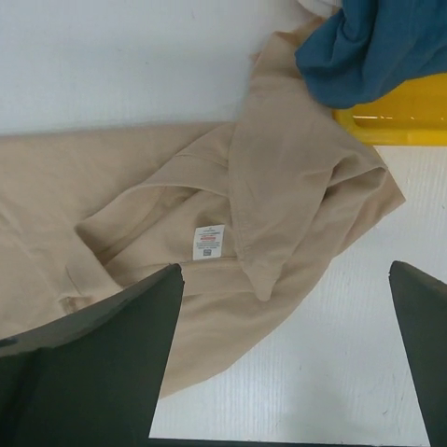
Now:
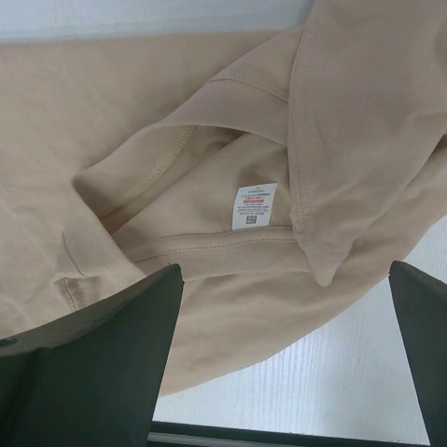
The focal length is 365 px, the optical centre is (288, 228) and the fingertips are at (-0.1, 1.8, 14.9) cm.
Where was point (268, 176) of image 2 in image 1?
[218, 220]
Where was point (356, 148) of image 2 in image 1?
[275, 198]
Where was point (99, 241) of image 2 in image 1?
[94, 270]
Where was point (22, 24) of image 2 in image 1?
[45, 122]
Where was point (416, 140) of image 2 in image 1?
[310, 191]
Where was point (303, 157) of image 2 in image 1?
[240, 205]
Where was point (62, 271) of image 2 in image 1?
[65, 291]
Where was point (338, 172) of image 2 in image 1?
[264, 214]
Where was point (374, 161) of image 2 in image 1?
[288, 206]
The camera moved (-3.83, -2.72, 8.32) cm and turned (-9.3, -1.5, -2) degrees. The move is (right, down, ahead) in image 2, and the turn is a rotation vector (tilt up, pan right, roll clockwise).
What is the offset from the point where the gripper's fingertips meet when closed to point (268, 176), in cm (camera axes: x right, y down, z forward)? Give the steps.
In image 1: (218, 220)
Lens distortion: small
Without the rotation = (218, 220) rotated by (9.3, 1.5, 2) degrees = (228, 158)
Shift in x = 228 - 268 = -40 px
Pixels from centre = 228 - 288 = -60 px
Depth = (focal length * move right - pixels from centre * move ahead) / shift = (365 * (-3.83) - (-60) * 8.32) / (-40) = (-1397.95 - (-499.2)) / (-40) = -898.75 / (-40) = 22.5 cm
Right of the camera = (x - centre x) * depth / focal length = (268 - 288) * 22.5 / 365 = -1.2 cm
Down from the camera = (y - centre y) * depth / focal length = (176 - 228) * 22.5 / 365 = -3.2 cm
From the fingertips = (right, down, depth) - fingertips = (-1.2, -3.2, 22.5) - (-0.1, 1.8, 14.9) = (-1.1, -5.0, 7.6) cm
Between the fingers? no
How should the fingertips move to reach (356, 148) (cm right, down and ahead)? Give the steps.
In image 1: (275, 198)
Lens distortion: small
Without the rotation = (275, 198) rotated by (9.3, 1.5, 2) degrees = (286, 137)
Shift in x = 286 - 356 = -70 px
Pixels from centre = 286 - 288 = -2 px
Depth = (focal length * move right - pixels from centre * move ahead) / shift = (365 * (-3.83) - (-2) * 8.32) / (-70) = (-1397.95 - (-16.64)) / (-70) = -1381.31 / (-70) = 19.7 cm
Right of the camera = (x - centre x) * depth / focal length = (356 - 288) * 19.7 / 365 = 3.7 cm
Down from the camera = (y - centre y) * depth / focal length = (148 - 228) * 19.7 / 365 = -4.3 cm
From the fingertips = (right, down, depth) - fingertips = (3.7, -4.3, 19.7) - (-0.1, 1.8, 14.9) = (3.8, -6.1, 4.8) cm
Between the fingers? no
